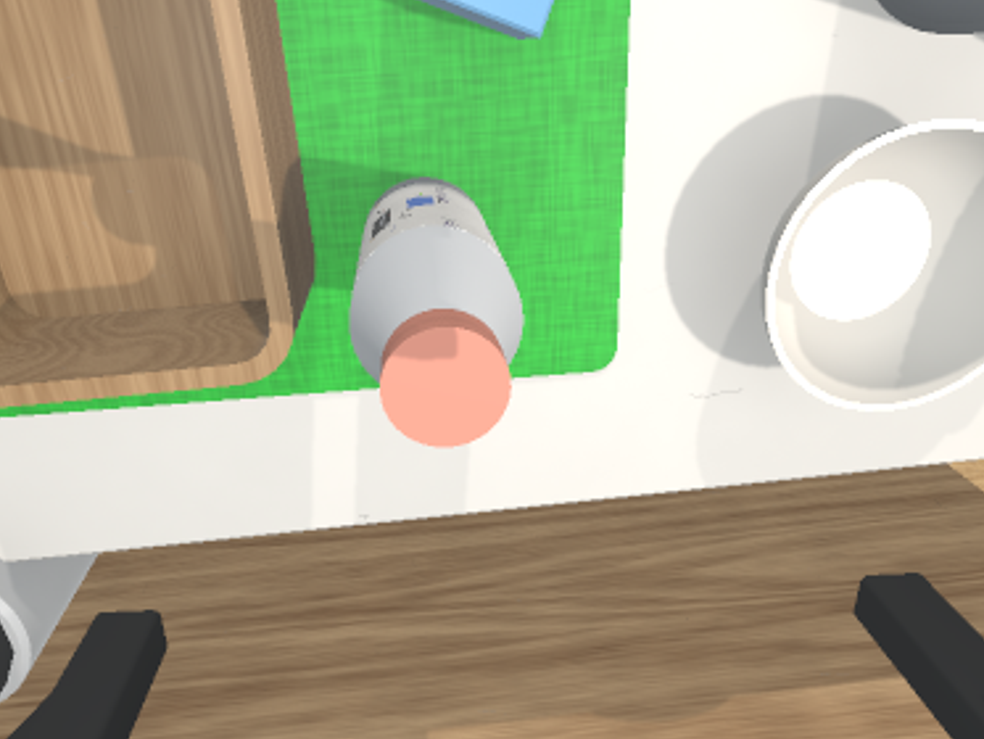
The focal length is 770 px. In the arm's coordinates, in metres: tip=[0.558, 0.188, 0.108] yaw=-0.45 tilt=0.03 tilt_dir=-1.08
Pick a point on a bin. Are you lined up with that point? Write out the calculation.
Bin: pixel (17, 62)
Going straight down, the gripper lands at: (468, 388)
Offset right in the image ≈ -0.146 m
Offset up in the image ≈ 0.070 m
Image right, in the arm's axes = (cos(yaw), sin(yaw)) = (cos(-0.45), sin(-0.45)) = (0.900, -0.435)
Image up, in the arm's axes = (-sin(yaw), cos(yaw)) = (0.435, 0.900)
Move = offset right * image right + offset up * image up = -0.146 * (0.900, -0.435) + 0.070 * (0.435, 0.900) = (-0.101, 0.127) m
Goal = tip + move = (0.558, 0.188) + (-0.101, 0.127) = (0.457, 0.315) m
Distance to move = sqrt((-0.101)^2 + 0.127^2) = 0.162 m
Lined up (within 0.02 m)? 0.162 >= 0.02, so no
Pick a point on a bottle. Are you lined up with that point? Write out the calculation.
Bottle: pixel (436, 283)
Going straight down, the gripper lands at: (468, 388)
Offset right in the image ≈ -0.005 m
Offset up in the image ≈ 0.018 m
Image right, in the arm's axes = (cos(yaw), sin(yaw)) = (cos(-0.45), sin(-0.45)) = (0.900, -0.435)
Image up, in the arm's axes = (-sin(yaw), cos(yaw)) = (0.435, 0.900)
Move = offset right * image right + offset up * image up = -0.005 * (0.900, -0.435) + 0.018 * (0.435, 0.900) = (0.003, 0.018) m
Goal = tip + move = (0.558, 0.188) + (0.003, 0.018) = (0.561, 0.206) m
Distance to move = sqrt(0.003^2 + 0.018^2) = 0.018 m
Lined up (within 0.02 m)? 0.018 < 0.02, so yes
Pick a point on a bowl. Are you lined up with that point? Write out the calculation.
Bowl: pixel (911, 262)
Going straight down, the gripper lands at: (468, 388)
Offset right in the image ≈ 0.199 m
Offset up in the image ≈ -0.018 m (measured parallel to the ground, though from here the point appears above the landing spot)
Image right, in the arm's axes = (cos(yaw), sin(yaw)) = (cos(-0.45), sin(-0.45)) = (0.900, -0.435)
Image up, in the arm's axes = (-sin(yaw), cos(yaw)) = (0.435, 0.900)
Move = offset right * image right + offset up * image up = 0.199 * (0.900, -0.435) + (-0.018) * (0.435, 0.900) = (0.171, -0.103) m
Goal = tip + move = (0.558, 0.188) + (0.171, -0.103) = (0.729, 0.085) m
Distance to move = sqrt(0.171^2 + (-0.103)^2) = 0.200 m
Lined up (within 0.02 m)? 0.200 >= 0.02, so no
